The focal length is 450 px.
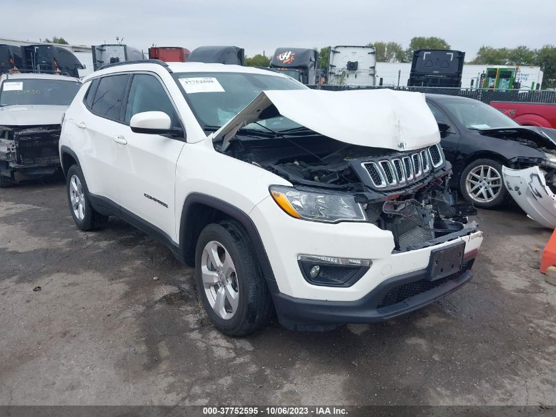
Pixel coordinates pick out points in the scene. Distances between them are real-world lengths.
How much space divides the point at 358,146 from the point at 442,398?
67.9 inches

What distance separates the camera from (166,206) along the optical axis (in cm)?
357

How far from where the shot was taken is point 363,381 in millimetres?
2777

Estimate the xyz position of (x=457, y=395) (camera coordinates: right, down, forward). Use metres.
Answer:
(1.06, 1.10, 2.66)

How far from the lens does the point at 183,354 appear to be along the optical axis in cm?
303

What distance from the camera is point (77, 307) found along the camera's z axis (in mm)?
3687

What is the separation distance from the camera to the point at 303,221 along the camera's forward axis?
254 centimetres

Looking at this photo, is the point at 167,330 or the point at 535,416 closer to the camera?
the point at 535,416

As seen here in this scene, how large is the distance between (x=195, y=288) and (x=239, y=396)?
1492mm

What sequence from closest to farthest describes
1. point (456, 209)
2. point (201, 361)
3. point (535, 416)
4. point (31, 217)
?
1. point (535, 416)
2. point (201, 361)
3. point (456, 209)
4. point (31, 217)

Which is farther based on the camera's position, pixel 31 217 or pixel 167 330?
pixel 31 217

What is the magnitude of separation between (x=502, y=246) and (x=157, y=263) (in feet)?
12.6

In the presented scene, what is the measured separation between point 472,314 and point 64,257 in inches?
156

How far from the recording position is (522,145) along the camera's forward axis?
624cm

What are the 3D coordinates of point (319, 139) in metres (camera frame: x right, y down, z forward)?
(0.32, -0.54, 3.51)

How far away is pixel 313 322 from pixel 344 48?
56.2ft

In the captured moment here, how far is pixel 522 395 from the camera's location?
2.67 metres

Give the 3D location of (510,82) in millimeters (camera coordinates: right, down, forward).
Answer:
(12759, -6930, 24756)

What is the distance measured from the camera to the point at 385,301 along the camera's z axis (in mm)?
2710

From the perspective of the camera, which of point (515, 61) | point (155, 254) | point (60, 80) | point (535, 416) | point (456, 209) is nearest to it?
point (535, 416)

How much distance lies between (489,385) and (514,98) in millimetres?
13173

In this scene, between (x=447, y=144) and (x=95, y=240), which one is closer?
(x=95, y=240)

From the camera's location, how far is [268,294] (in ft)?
9.49
